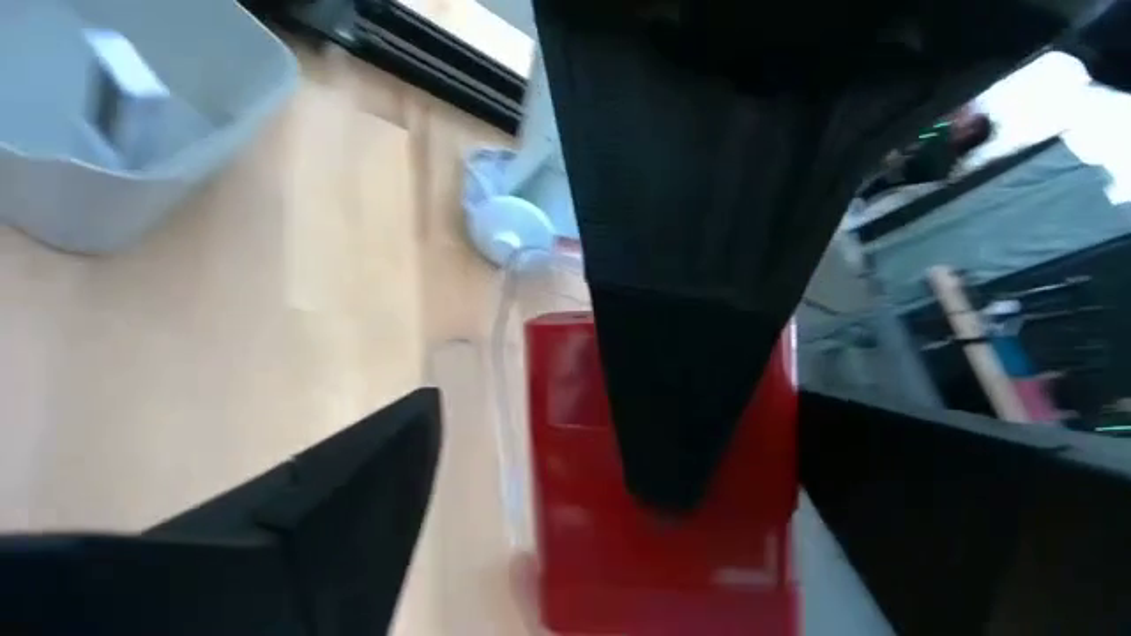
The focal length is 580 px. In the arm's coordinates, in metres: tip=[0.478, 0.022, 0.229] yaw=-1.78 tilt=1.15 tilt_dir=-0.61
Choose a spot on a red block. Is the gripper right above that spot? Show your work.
Red block: at (566, 440)
Where the gripper would land: (232, 601)
Offset right in the image ≈ -0.011 m (as if seen from straight overhead; perspective puts the point's pixel right of the landing spot)
Offset up in the image ≈ -0.009 m (as if seen from straight overhead; perspective puts the point's pixel above the landing spot)
Image right, in the arm's axes = (cos(yaw), sin(yaw)) = (cos(-1.78), sin(-1.78)) = (-0.208, -0.978)
Image up, in the arm's axes = (-sin(yaw), cos(yaw)) = (0.978, -0.208)
Move = offset right · image right + offset up · image up = -0.011 · (-0.208, -0.978) + (-0.009) · (0.978, -0.208) = (-0.007, 0.013) m
Goal = tip + move = (0.478, 0.022) + (-0.007, 0.013) = (0.471, 0.035) m
Distance to move = √((-0.007)² + 0.013²) = 0.015 m
Lined up (within 0.02 m)? 0.015 < 0.02, so yes
